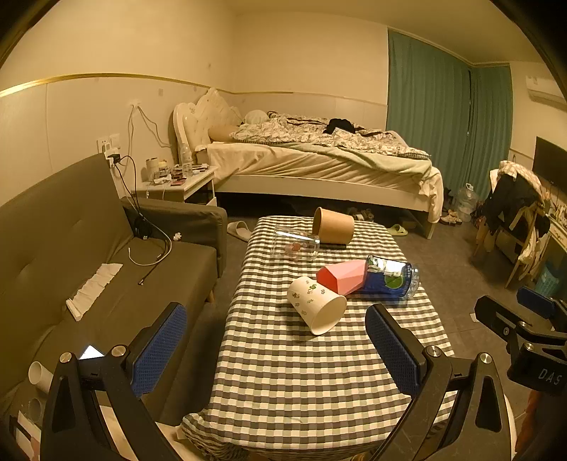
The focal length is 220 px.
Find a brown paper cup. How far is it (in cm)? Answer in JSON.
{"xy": [333, 225], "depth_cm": 49.1}
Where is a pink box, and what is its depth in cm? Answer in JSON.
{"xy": [342, 277], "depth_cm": 35.2}
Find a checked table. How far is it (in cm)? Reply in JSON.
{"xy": [301, 383], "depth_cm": 24.8}
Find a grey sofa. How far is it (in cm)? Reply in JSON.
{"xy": [89, 255], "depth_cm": 64.9}
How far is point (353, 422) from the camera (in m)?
0.192
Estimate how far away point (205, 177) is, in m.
1.295
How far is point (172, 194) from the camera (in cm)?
104.8
